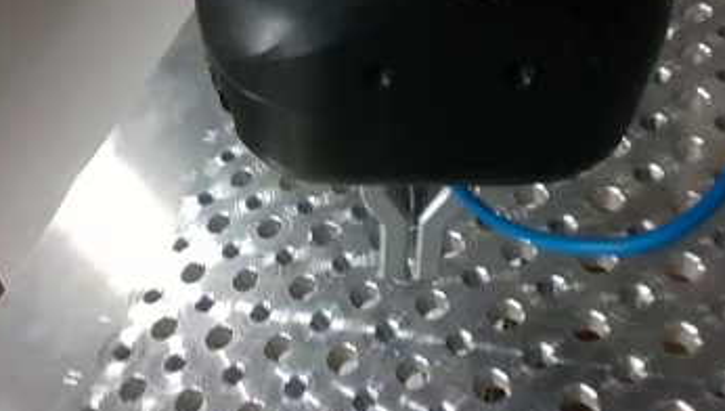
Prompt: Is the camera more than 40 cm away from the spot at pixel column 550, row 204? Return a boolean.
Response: false

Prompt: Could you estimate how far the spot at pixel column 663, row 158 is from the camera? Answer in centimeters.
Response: 18.0

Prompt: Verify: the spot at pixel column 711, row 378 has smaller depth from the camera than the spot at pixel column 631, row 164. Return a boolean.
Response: true

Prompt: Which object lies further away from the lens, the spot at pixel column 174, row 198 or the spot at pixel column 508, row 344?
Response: spot at pixel column 174, row 198

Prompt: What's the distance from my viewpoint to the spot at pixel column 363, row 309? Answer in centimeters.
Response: 17.7

